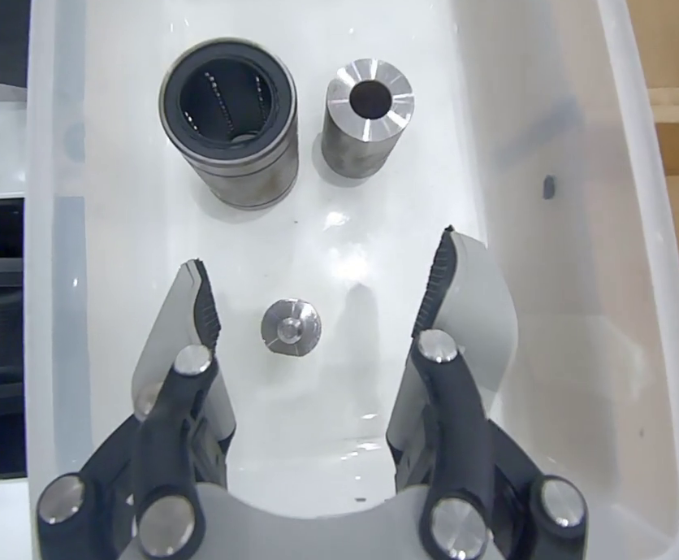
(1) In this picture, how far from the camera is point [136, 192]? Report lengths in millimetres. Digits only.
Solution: 196
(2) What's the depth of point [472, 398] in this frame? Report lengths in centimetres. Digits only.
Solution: 8.0
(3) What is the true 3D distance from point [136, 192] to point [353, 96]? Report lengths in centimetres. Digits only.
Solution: 12.1
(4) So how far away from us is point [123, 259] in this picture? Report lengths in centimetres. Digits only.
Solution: 18.4
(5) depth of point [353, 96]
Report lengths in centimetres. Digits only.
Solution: 16.5
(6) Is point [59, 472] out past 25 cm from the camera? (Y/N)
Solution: N.
